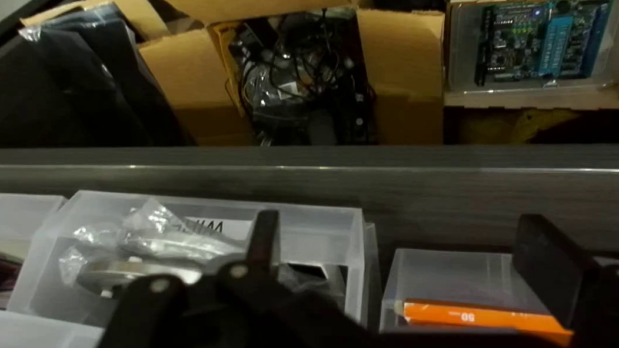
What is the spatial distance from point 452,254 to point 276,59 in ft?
1.219

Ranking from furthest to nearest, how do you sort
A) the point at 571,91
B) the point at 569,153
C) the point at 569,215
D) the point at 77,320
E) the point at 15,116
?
the point at 15,116
the point at 571,91
the point at 77,320
the point at 569,215
the point at 569,153

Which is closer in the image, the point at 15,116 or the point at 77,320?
the point at 77,320

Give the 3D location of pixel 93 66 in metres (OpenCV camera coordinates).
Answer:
(-0.330, -0.164, 0.670)

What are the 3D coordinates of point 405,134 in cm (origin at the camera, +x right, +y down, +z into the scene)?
(13.3, -5.5, 59.2)

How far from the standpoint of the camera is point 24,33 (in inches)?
25.29

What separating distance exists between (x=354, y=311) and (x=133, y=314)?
0.641 feet

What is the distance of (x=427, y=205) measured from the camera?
0.315 metres

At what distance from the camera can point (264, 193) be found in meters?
0.345

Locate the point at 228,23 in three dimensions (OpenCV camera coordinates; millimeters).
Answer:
(-106, -197, 571)

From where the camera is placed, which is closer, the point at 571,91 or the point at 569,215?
the point at 569,215

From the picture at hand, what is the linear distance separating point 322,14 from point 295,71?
8.6 cm

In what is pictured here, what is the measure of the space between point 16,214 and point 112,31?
1.009 ft

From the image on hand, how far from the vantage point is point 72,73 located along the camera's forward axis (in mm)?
693

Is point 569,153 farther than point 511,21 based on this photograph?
No

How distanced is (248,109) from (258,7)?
0.565ft

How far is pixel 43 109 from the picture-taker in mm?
694

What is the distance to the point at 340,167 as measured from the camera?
0.305 metres

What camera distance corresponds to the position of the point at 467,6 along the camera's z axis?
46.3 cm

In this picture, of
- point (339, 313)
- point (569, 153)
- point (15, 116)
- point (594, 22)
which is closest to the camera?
point (339, 313)

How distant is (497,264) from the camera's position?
304mm

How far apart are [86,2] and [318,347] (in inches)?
25.65

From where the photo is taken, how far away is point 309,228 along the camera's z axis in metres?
0.314
